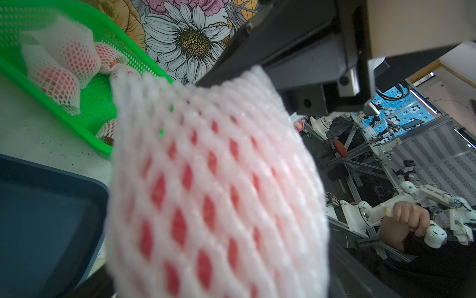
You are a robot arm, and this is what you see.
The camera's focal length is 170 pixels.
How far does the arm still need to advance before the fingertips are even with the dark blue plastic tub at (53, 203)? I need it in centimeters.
around 14.6 cm
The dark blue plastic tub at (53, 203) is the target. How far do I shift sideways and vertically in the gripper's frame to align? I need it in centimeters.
left: 30.1 cm and down: 12.1 cm
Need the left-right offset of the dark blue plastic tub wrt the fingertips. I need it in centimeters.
left: 30.1 cm
